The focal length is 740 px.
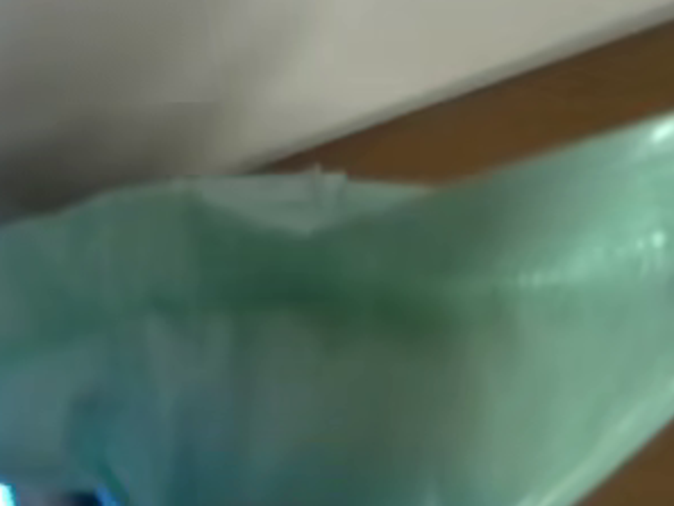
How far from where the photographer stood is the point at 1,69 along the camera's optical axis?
204 mm

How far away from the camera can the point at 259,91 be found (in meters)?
0.232

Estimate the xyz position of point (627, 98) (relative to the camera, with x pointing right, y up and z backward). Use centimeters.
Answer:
(9.1, 4.9, -22.8)

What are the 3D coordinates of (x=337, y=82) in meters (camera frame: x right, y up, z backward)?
(0.000, 0.055, -0.235)

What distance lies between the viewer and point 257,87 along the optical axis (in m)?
0.230

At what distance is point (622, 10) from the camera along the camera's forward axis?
227 millimetres

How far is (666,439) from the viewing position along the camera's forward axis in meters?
0.197

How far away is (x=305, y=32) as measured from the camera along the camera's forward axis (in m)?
0.210

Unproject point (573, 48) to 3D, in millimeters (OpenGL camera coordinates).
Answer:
(78, 67, -238)

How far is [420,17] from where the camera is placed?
0.694 feet

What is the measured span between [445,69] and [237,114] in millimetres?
70

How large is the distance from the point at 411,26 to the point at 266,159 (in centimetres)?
7.8

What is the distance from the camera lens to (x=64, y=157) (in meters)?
0.247

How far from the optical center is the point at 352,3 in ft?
0.662
